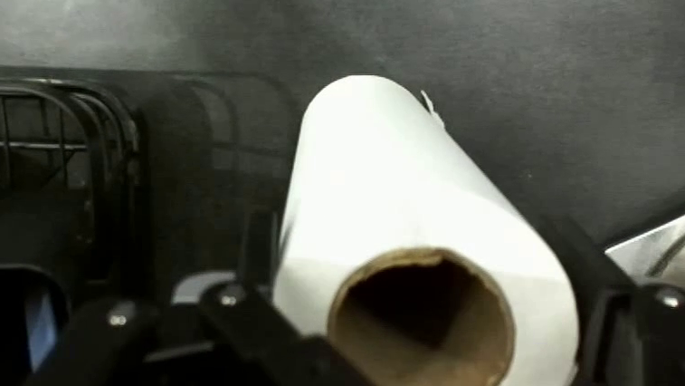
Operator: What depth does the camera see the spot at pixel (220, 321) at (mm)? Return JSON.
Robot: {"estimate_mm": 111}
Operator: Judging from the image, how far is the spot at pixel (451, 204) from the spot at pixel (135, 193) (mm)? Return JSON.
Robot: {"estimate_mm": 208}
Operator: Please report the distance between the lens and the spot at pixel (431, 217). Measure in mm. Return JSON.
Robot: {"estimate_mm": 139}
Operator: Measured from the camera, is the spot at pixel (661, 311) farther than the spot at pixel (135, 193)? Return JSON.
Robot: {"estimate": false}
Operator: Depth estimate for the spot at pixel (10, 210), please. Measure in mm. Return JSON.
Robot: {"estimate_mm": 257}
